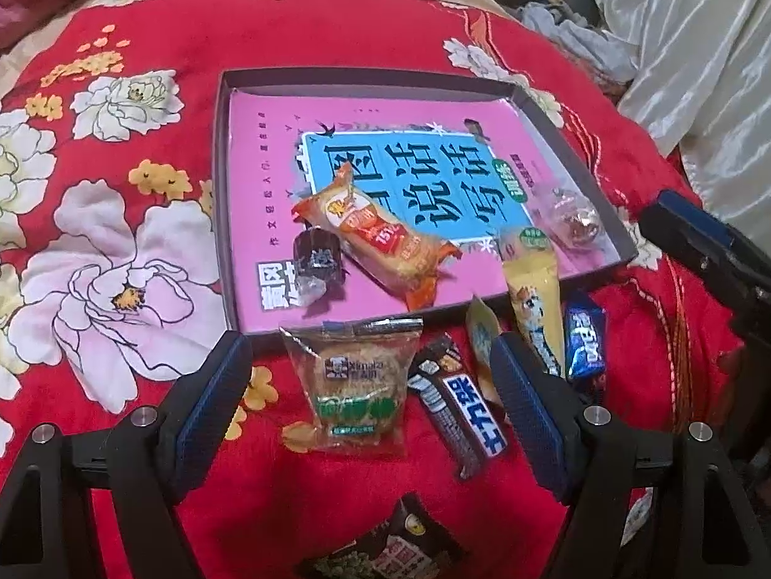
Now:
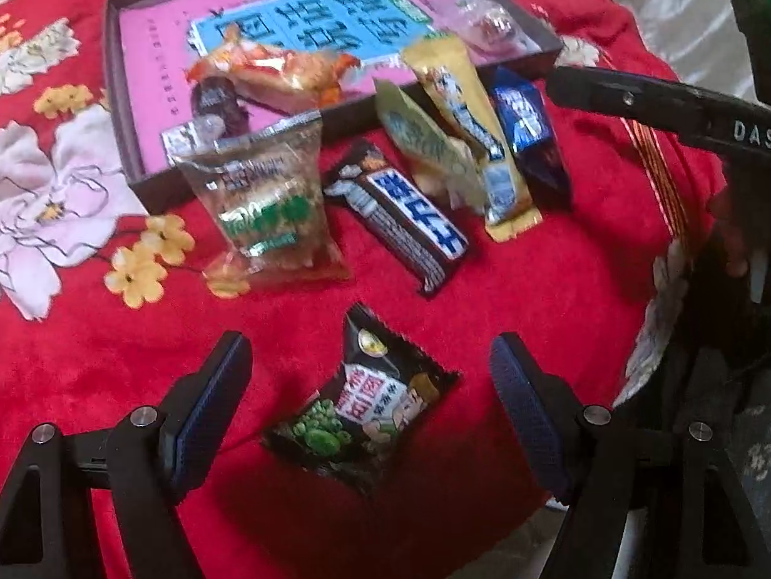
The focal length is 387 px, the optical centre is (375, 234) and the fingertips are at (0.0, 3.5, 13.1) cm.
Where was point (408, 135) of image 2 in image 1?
[488, 350]
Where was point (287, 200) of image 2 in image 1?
[377, 400]
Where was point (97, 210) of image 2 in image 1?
[180, 320]
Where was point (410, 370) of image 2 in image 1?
[438, 548]
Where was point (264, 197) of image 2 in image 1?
[358, 392]
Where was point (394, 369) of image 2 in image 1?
[426, 546]
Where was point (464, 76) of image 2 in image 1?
[549, 298]
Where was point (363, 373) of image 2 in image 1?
[401, 543]
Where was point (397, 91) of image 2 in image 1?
[490, 310]
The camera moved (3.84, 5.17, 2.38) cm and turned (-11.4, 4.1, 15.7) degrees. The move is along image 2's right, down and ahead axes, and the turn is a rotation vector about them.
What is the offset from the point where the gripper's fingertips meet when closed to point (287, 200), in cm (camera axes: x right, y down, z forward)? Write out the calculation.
Match in image 1: (377, 400)
Lens distortion: too large to triangulate
Estimated depth ≈ 14.6 cm
Right of the camera = (x − centre x) × depth ÷ focal length = (287 − 375) × 14.6 ÷ 387 = -3.3 cm
Down from the camera = (y − centre y) × depth ÷ focal length = (200 − 234) × 14.6 ÷ 387 = -1.3 cm
Offset = (right, down, depth) − fingertips = (-3.3, -1.3, 14.6) − (0.0, 3.5, 13.1) = (-3.3, -4.8, 1.5) cm
Would the fingertips close on that exact spot? no
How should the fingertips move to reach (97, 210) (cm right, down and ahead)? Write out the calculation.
Match in image 1: (180, 320)
Lens distortion: too large to triangulate
Estimated depth ≈ 16.6 cm
Right of the camera ≈ -14.6 cm
Down from the camera ≈ -1.3 cm
Offset = (right, down, depth) − fingertips = (-14.6, -1.3, 16.6) − (0.0, 3.5, 13.1) = (-14.6, -4.8, 3.5) cm
Would the fingertips close on that exact spot? no
